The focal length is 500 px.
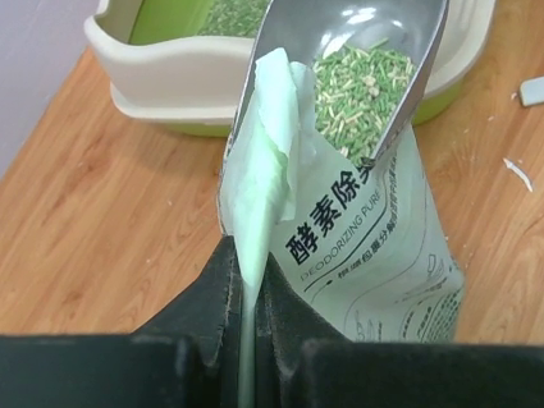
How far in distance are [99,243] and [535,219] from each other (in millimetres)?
421

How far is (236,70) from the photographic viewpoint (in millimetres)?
387

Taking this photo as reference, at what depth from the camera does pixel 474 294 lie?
36.9 cm

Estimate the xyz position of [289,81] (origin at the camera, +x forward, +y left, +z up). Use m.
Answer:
(0.127, -0.004, 0.031)

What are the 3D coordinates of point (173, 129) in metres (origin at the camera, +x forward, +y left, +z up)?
(0.518, 0.103, 0.078)

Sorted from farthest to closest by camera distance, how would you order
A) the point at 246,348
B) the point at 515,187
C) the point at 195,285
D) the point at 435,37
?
the point at 515,187 > the point at 435,37 > the point at 195,285 > the point at 246,348

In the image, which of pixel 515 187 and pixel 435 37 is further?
pixel 515 187

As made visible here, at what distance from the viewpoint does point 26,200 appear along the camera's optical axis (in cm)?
62.5

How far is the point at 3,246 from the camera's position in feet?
2.00

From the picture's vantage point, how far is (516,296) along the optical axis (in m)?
0.36

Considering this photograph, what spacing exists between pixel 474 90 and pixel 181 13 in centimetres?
34.7

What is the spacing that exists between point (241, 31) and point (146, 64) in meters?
0.18

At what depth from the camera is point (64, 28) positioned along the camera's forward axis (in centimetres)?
67.3

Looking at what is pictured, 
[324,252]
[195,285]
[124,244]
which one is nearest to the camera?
[195,285]

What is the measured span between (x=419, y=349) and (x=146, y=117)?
0.46m

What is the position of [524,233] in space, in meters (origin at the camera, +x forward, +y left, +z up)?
(0.371, -0.184, -0.021)

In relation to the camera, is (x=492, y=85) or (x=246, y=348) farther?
(x=492, y=85)

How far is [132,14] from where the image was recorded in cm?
51.6

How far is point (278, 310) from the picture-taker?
94 mm

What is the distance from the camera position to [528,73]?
0.42 m

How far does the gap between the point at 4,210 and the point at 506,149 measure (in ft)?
1.93

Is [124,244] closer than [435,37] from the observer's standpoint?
No

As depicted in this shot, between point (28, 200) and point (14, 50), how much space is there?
19.7 cm
